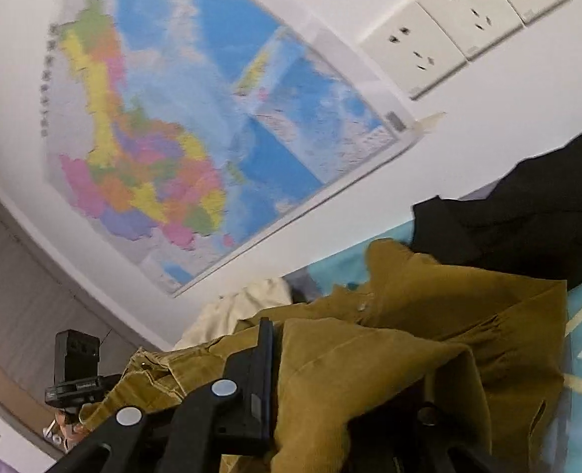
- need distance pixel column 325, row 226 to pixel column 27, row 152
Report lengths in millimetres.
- approximately 1045 millimetres
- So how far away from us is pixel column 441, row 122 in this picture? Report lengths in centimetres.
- approximately 31.1 centimetres
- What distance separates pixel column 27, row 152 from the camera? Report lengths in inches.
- approximately 30.1 inches
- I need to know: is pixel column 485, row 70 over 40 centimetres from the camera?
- no
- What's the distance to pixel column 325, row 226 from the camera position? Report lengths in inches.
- approximately 19.7 inches
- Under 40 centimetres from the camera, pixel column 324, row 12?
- yes
